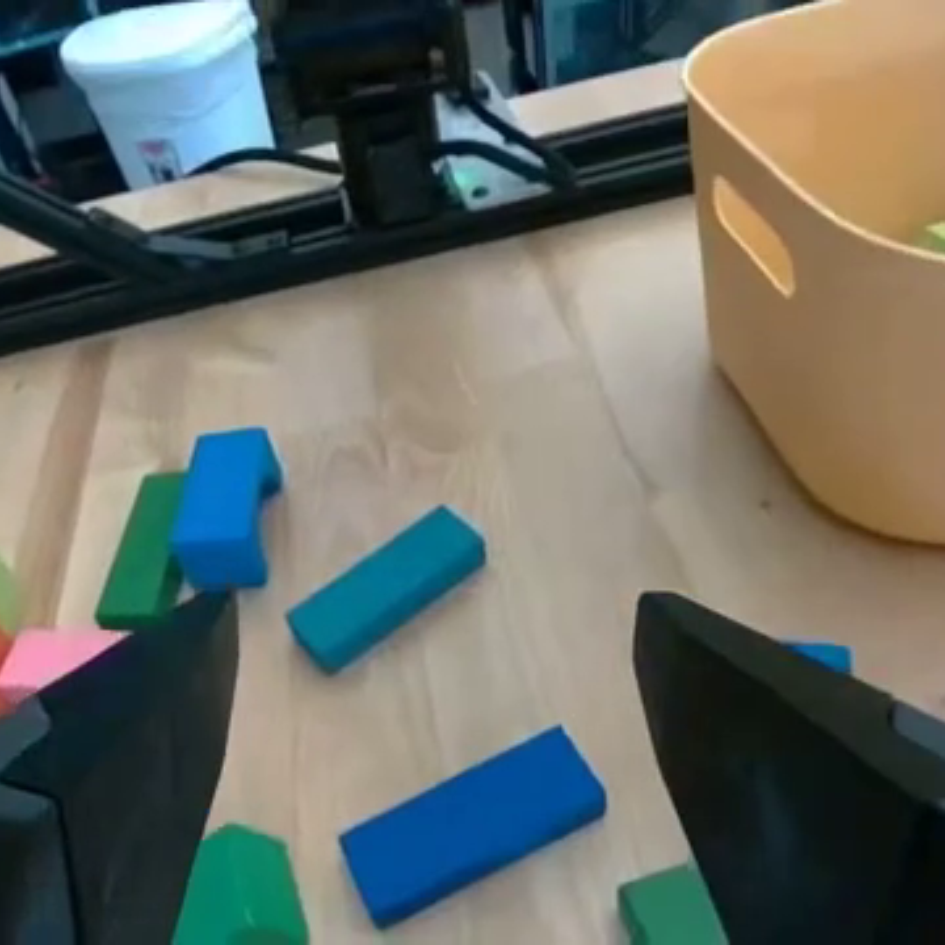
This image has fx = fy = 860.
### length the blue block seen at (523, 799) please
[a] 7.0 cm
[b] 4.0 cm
a

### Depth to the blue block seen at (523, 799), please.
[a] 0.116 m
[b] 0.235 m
b

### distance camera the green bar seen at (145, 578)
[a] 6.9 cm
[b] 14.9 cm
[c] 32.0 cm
c

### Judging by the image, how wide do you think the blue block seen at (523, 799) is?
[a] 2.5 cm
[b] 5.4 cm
a

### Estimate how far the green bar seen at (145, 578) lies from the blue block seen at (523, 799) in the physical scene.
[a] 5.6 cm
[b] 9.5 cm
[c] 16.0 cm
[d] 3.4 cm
c

